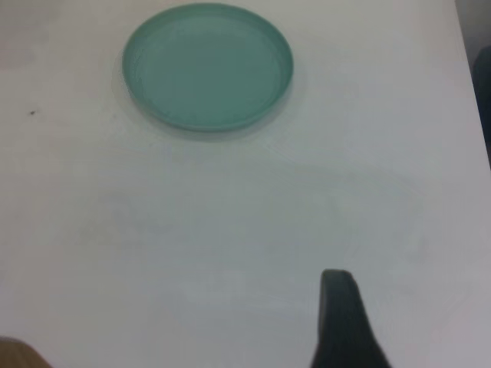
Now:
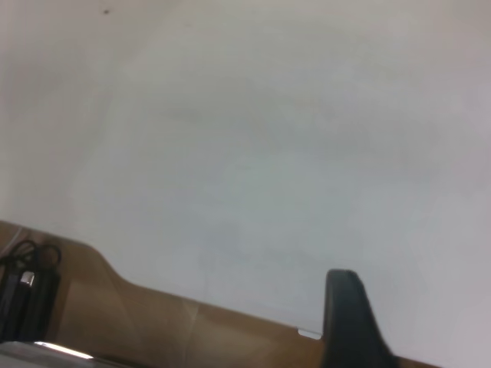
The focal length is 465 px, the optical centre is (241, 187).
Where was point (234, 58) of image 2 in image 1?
[160, 139]
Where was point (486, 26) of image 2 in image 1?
[381, 92]
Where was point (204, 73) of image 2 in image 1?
[132, 154]
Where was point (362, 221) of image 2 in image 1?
[301, 273]
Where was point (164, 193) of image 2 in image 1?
[99, 271]
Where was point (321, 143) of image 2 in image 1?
[252, 205]
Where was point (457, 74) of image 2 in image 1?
[363, 133]
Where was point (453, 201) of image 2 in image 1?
[381, 243]
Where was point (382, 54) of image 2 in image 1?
[295, 123]
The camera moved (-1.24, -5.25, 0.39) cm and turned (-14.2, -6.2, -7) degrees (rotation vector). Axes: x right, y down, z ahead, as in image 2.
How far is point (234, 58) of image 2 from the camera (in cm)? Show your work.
Match in image 1: (160, 139)
Lens distortion: small
With the camera's turn undone = (160, 139) rotated by (14.2, 6.2, 7) degrees = (222, 11)
Shift in y = 11 - 58 = -47 px
Pixels from centre = 11 - 187 = -176 px
Depth = (focal length · move down - pixels from centre · move ahead) / shift = (465 · (-5.25) - (-176) · 0.39) / (-47) = (-2441.25 - (-68.64)) / (-47) = -2372.61 / (-47) = 50.5 cm
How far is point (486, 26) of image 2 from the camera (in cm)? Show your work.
Match in image 1: (381, 92)
Lens distortion: small
With the camera's turn undone = (381, 92) rotated by (14.2, 6.2, 7) degrees = (473, -20)
Shift in y = -20 - 26 = -46 px
Pixels from centre = -20 - 187 = -207 px
Depth = (focal length · move down - pixels from centre · move ahead) / shift = (465 · (-5.25) - (-207) · 0.39) / (-46) = (-2441.25 - (-80.73)) / (-46) = -2360.52 / (-46) = 51.3 cm
